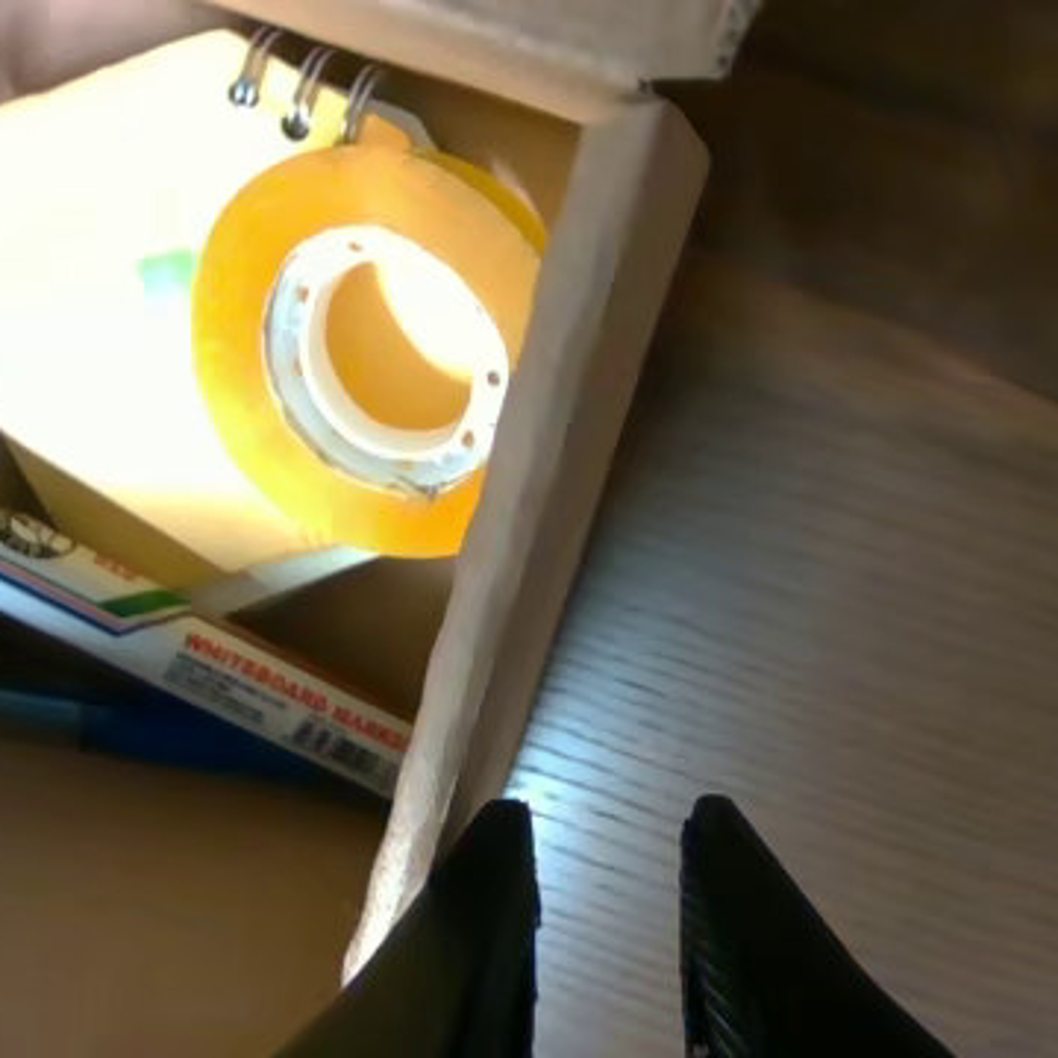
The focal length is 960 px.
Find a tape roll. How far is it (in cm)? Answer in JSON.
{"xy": [362, 292], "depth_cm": 14.7}
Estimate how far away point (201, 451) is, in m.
0.162
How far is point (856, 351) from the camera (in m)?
0.154
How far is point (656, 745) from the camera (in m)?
0.184
